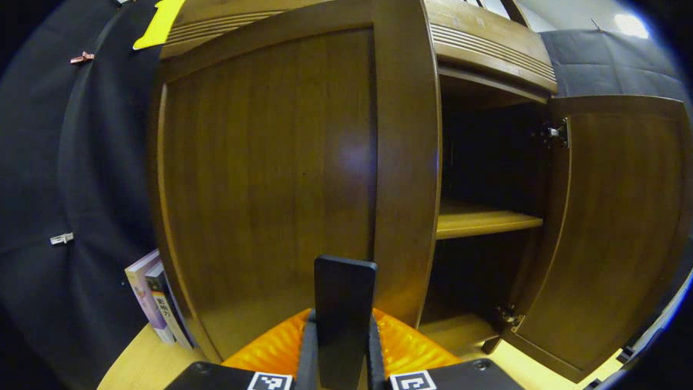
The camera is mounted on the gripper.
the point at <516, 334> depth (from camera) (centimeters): 32.2
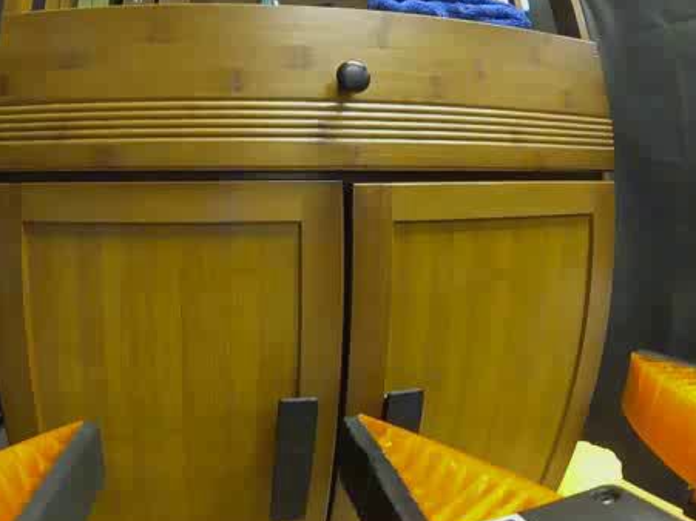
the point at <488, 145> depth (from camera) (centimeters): 40.0
